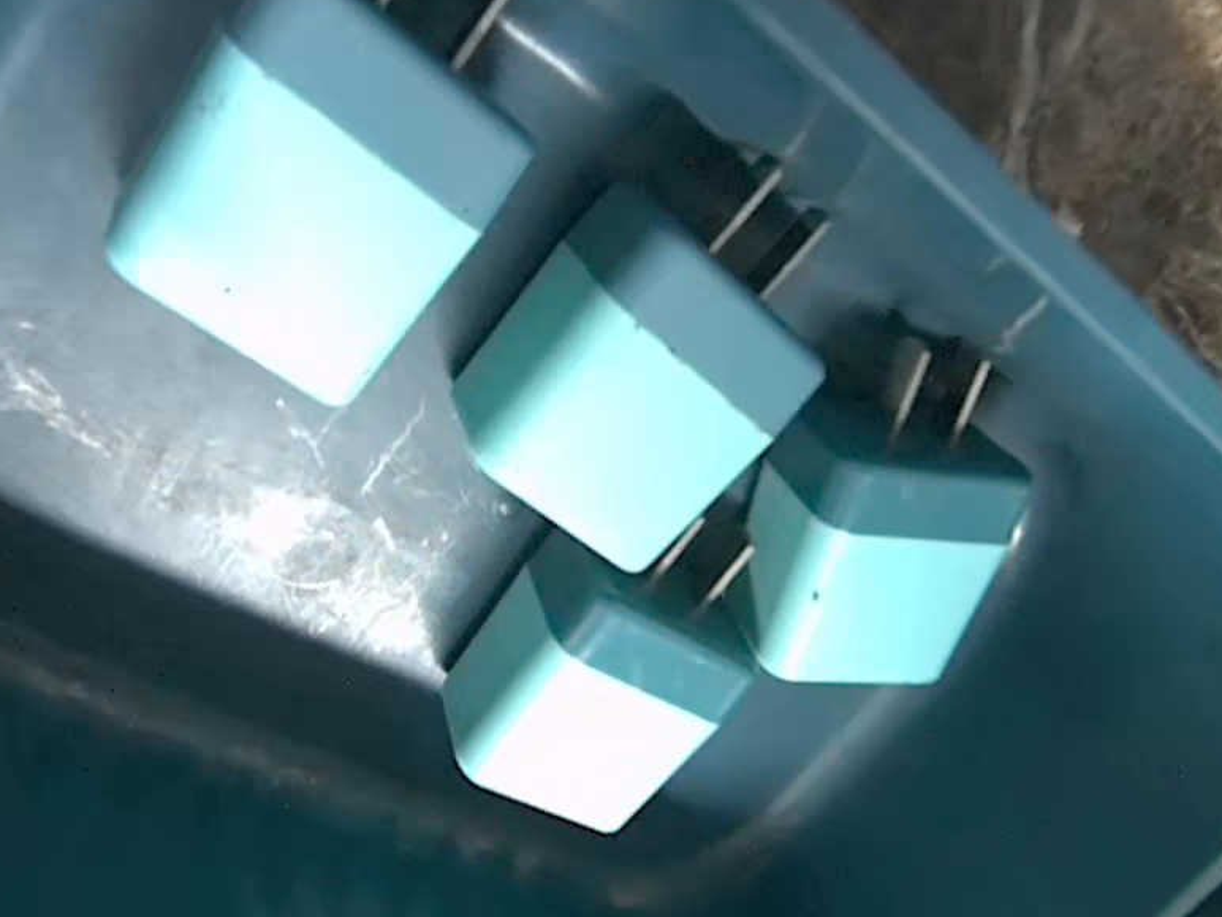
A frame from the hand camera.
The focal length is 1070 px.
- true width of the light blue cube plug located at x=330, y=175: 1.6 inches
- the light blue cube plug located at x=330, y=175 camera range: 5.3 inches
